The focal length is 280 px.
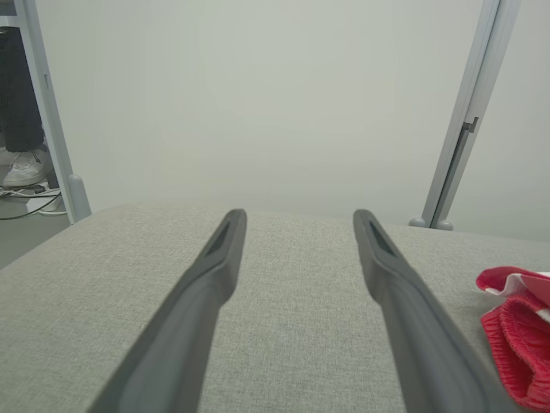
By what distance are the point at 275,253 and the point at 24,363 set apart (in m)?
0.234

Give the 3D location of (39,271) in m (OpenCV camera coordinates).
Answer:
(-0.254, 0.070, 0.326)

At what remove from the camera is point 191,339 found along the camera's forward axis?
2.58 inches

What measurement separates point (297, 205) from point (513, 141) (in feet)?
1.760

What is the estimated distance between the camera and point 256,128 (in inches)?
27.26

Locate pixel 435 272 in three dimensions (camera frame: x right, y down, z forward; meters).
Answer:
(0.187, 0.078, 0.311)

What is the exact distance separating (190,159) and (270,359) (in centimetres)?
64.1

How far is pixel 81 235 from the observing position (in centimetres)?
40.1

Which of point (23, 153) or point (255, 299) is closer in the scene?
point (255, 299)

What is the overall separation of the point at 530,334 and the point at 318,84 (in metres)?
0.572

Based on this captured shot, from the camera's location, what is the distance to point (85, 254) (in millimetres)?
352

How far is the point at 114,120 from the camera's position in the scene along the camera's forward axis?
0.771 meters

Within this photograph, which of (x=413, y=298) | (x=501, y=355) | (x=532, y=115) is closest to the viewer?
(x=413, y=298)

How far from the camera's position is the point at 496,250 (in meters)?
0.361

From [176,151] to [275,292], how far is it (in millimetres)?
595

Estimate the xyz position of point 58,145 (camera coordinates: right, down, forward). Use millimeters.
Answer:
(-624, -175, 861)

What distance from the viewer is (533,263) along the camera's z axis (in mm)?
331

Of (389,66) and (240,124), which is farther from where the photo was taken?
(240,124)

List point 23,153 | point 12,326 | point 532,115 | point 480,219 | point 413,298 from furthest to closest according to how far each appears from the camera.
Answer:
point 23,153, point 480,219, point 532,115, point 12,326, point 413,298

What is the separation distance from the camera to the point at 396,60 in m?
0.554

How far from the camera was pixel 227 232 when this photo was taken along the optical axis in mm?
94

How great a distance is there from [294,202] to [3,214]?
1248 mm

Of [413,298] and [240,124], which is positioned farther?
[240,124]
